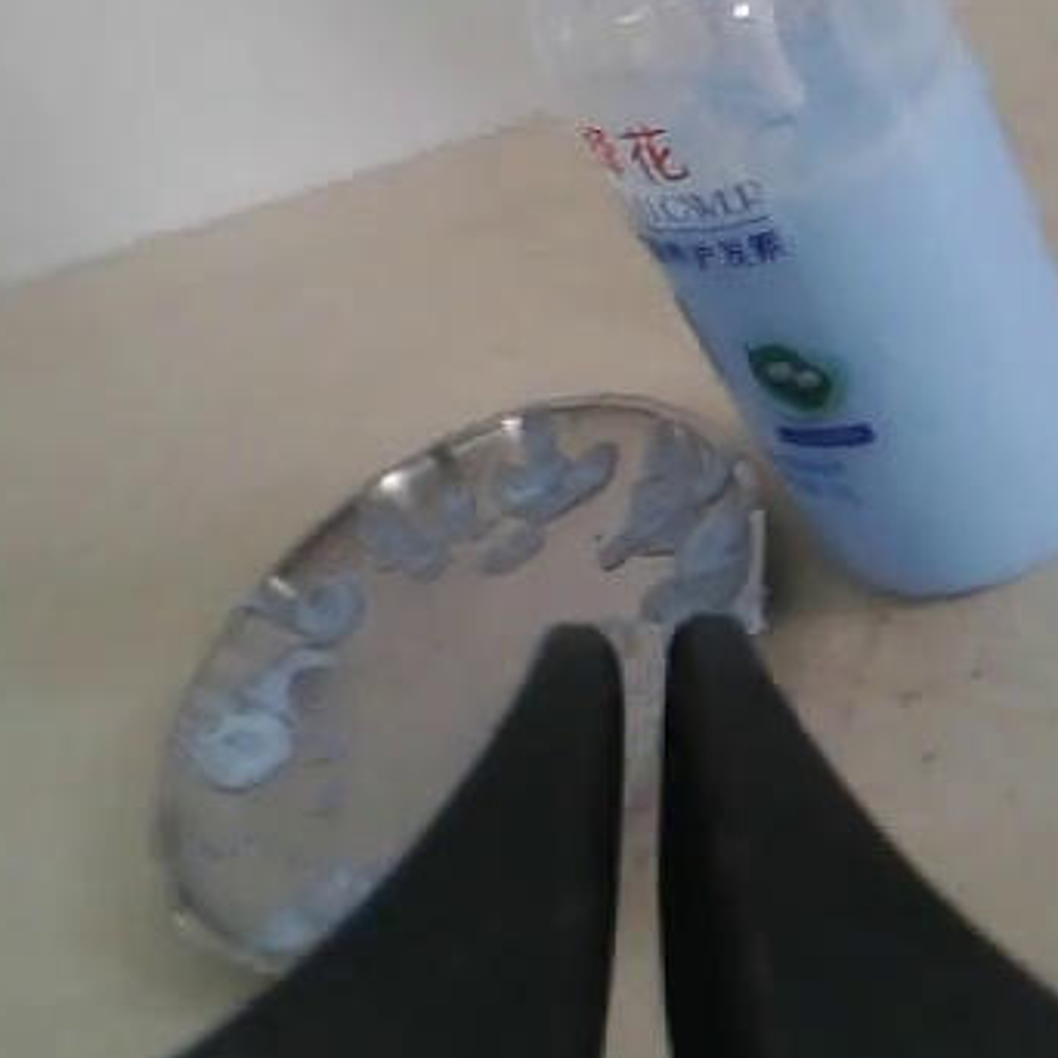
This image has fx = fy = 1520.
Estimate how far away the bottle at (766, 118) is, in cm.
33.1
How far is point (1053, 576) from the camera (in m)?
0.37
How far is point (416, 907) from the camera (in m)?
0.08
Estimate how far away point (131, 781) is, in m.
0.49
